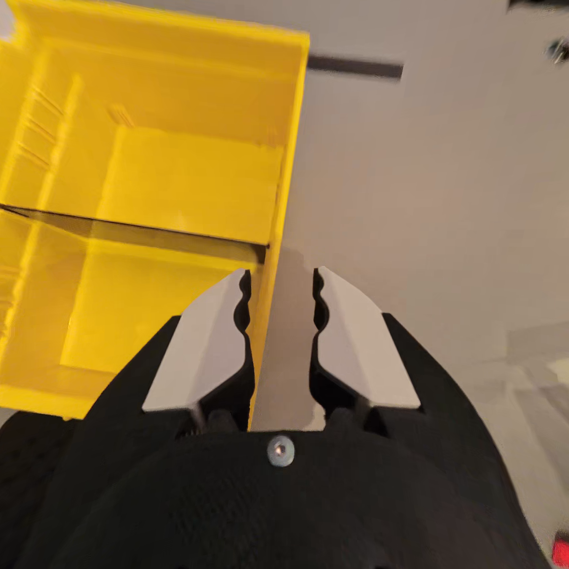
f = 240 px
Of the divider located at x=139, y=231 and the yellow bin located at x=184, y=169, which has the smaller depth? The divider.
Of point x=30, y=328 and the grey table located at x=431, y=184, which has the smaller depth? Point x=30, y=328.
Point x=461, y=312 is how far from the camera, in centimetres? 24.6 cm.
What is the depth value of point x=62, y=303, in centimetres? 22.8 cm.
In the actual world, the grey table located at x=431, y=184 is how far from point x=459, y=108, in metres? 0.100 m.
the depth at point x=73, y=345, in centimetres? 23.5 cm.
